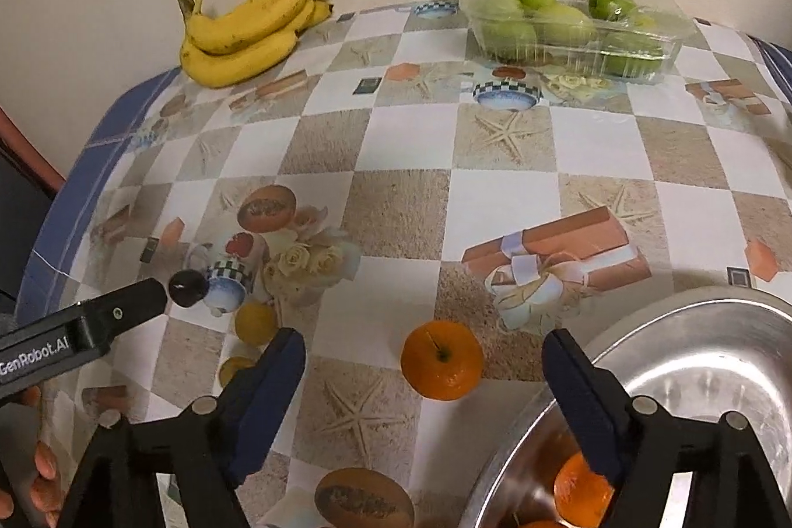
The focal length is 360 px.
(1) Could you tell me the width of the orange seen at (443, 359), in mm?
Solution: roughly 36 millimetres
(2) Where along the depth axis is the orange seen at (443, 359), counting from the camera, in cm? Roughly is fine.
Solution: roughly 14 centimetres
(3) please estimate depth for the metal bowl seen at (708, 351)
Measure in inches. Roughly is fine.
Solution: roughly 5 inches
